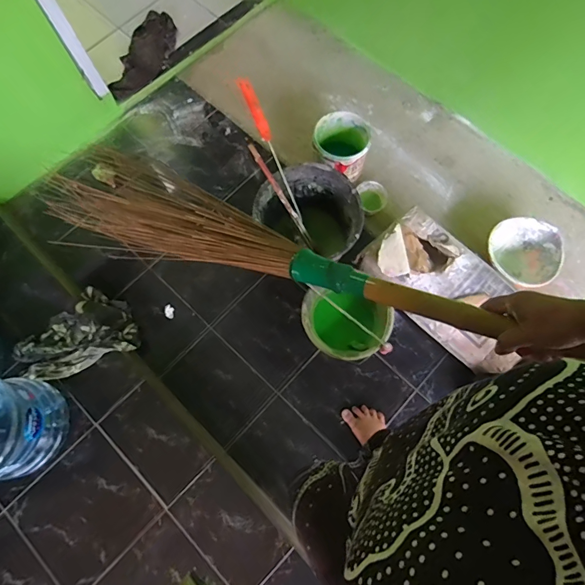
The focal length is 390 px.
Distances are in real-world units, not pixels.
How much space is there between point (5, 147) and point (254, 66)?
3.121 ft

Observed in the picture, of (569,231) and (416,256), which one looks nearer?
(416,256)

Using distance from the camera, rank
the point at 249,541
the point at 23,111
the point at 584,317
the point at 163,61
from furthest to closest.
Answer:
the point at 163,61, the point at 23,111, the point at 249,541, the point at 584,317

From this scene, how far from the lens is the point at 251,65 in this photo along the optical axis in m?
1.523

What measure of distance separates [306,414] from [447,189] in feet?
3.155

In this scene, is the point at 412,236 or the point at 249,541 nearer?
the point at 249,541

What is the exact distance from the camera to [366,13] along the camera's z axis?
1523 mm

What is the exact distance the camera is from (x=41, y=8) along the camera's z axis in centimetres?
112.4

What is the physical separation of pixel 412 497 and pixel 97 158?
5.419 ft

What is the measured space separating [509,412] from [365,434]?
3.226ft

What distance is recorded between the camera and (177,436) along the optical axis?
1105mm

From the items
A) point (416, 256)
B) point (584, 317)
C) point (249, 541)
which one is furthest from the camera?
point (416, 256)

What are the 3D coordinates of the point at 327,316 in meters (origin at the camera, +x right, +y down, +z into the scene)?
(0.104, 0.072, 1.168)

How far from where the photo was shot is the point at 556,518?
20.7cm

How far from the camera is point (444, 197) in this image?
146.5 centimetres

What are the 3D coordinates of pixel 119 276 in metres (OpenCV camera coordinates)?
(-0.583, -0.055, 1.331)

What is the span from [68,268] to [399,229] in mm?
1161

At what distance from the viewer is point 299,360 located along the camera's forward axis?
1.270 m

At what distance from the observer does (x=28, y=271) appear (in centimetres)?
125.9

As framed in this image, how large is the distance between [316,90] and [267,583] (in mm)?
1677

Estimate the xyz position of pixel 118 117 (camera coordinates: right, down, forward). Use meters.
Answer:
(-0.672, -0.676, 1.522)

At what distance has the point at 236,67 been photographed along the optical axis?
1551 millimetres
